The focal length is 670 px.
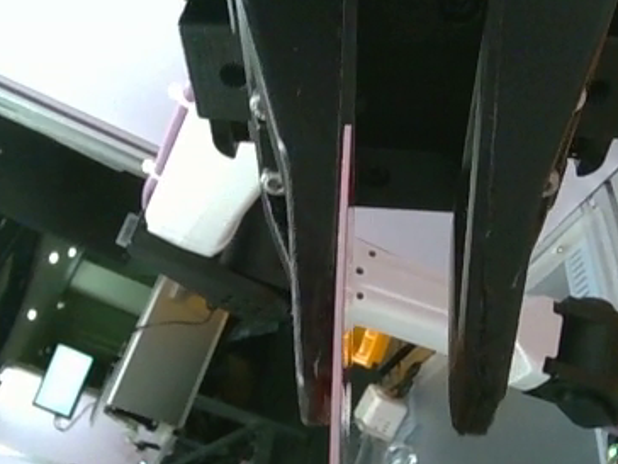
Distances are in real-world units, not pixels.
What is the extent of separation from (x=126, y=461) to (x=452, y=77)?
3.947 metres

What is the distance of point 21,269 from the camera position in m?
4.414

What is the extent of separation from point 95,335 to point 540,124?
410.3 centimetres

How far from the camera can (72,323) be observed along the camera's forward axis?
3.970 metres

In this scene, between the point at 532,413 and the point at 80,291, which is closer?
the point at 532,413

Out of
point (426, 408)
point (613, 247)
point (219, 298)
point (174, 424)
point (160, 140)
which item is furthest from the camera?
point (174, 424)

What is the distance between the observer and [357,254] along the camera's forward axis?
48.8 cm

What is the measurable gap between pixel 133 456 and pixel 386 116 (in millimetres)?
3900

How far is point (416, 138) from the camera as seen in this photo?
15.7cm

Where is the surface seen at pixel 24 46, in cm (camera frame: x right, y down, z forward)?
(-30.9, -20.1, 75.1)

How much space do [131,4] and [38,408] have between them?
11.163 ft

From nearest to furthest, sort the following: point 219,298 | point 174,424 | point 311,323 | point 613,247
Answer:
point 311,323 → point 219,298 → point 613,247 → point 174,424

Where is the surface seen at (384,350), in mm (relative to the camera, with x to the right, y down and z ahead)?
(120, 188, 1043)

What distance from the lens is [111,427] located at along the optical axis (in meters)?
3.734

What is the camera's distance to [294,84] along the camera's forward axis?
11.2 cm

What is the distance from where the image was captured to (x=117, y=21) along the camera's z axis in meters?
0.710

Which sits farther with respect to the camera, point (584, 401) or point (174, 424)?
point (174, 424)

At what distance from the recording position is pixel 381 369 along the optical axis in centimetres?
109.6

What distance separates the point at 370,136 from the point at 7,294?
4703 millimetres

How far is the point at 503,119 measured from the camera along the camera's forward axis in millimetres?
107

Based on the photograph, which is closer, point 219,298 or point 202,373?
point 219,298

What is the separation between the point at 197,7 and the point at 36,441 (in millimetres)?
3994

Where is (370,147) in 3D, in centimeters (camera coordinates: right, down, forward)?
(1.5, -2.0, 16.0)
